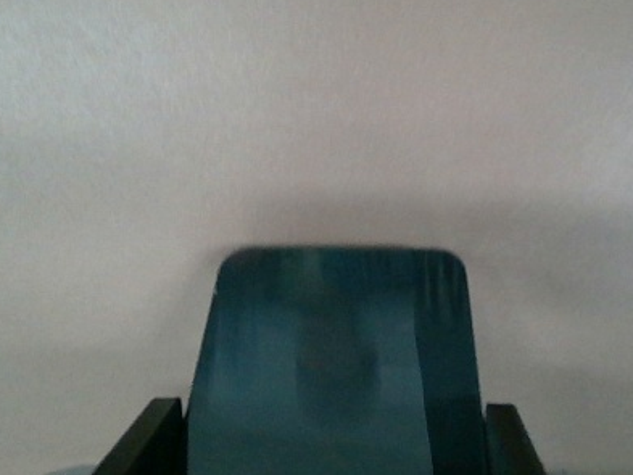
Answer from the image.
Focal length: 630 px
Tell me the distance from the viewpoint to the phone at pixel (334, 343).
15.6 cm.
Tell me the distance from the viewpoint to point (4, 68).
19.3 cm.
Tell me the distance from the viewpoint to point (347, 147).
19.4 cm.
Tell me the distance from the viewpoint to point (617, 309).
19.9 cm.
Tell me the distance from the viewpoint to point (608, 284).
19.8 cm.
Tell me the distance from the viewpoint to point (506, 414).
14.1 cm.
